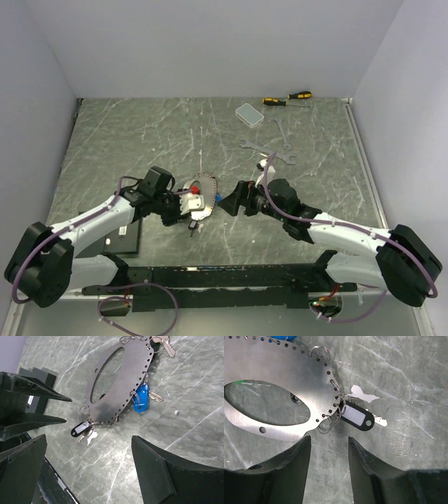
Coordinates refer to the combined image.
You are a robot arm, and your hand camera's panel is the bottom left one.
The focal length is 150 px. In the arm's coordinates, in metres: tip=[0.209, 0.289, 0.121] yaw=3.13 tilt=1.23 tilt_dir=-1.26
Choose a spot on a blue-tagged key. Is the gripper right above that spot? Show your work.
Blue-tagged key: at (141, 398)
Going straight down, the gripper lands at: (139, 444)
Error right in the image ≈ 0.012 m
Error up in the image ≈ 0.067 m
Image right, in the arm's axes = (cos(yaw), sin(yaw)) = (cos(3.13), sin(3.13)) = (-1.000, 0.012)
Image up, in the arm's axes = (-sin(yaw), cos(yaw)) = (-0.012, -1.000)
Move = error right * image right + error up * image up = 0.012 * (-1.000, 0.012) + 0.067 * (-0.012, -1.000) = (-0.013, -0.067) m
Goal = tip + move = (0.209, 0.289) + (-0.013, -0.067) = (0.196, 0.222) m
Length of the move = sqrt((-0.013)^2 + (-0.067)^2) = 0.068 m
Lined up (within 0.02 m)? 0.068 >= 0.02, so no
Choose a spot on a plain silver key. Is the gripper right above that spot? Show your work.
Plain silver key: at (168, 344)
Going straight down, the gripper lands at: (139, 444)
Error right in the image ≈ 0.057 m
Error up in the image ≈ 0.140 m
Image right, in the arm's axes = (cos(yaw), sin(yaw)) = (cos(3.13), sin(3.13)) = (-1.000, 0.012)
Image up, in the arm's axes = (-sin(yaw), cos(yaw)) = (-0.012, -1.000)
Move = error right * image right + error up * image up = 0.057 * (-1.000, 0.012) + 0.140 * (-0.012, -1.000) = (-0.059, -0.139) m
Goal = tip + move = (0.209, 0.289) + (-0.059, -0.139) = (0.150, 0.150) m
Length of the move = sqrt((-0.059)^2 + (-0.139)^2) = 0.151 m
Lined up (within 0.02 m)? 0.151 >= 0.02, so no
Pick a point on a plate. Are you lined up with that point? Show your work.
Plate: at (126, 381)
Going straight down, the gripper lands at: (139, 444)
Error right in the image ≈ -0.010 m
Error up in the image ≈ 0.101 m
Image right, in the arm's axes = (cos(yaw), sin(yaw)) = (cos(3.13), sin(3.13)) = (-1.000, 0.012)
Image up, in the arm's axes = (-sin(yaw), cos(yaw)) = (-0.012, -1.000)
Move = error right * image right + error up * image up = -0.010 * (-1.000, 0.012) + 0.101 * (-0.012, -1.000) = (0.009, -0.101) m
Goal = tip + move = (0.209, 0.289) + (0.009, -0.101) = (0.218, 0.188) m
Length of the move = sqrt(0.009^2 + (-0.101)^2) = 0.101 m
Lined up (within 0.02 m)? 0.101 >= 0.02, so no
